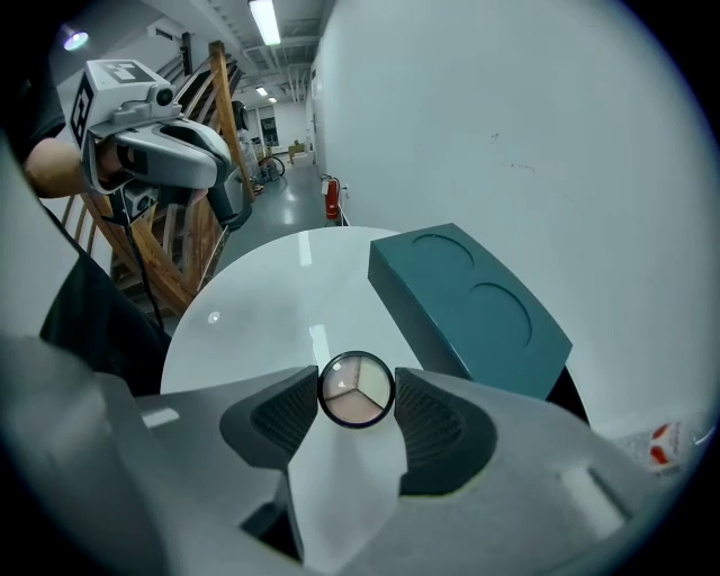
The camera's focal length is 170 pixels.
Prompt: Determine the distance from the round makeup compact seen at (356,390) to the surface at (305,402).
Response: 4.0 centimetres

Prompt: Check whether the distance from the camera to the surface at (263,226) is below 76 centimetres.
Response: No

Prompt: How much distance lies between the surface at (267,186) and the surface at (470,188), point to point?
Response: 357.0 centimetres

Prompt: Let me know the depth of the round makeup compact seen at (356,390).
Response: 11.2 centimetres

Prompt: Say the depth of the surface at (475,314).
Response: 14.1 centimetres

Prompt: Let me know the depth of the surface at (366,135).
Response: 70.1 centimetres

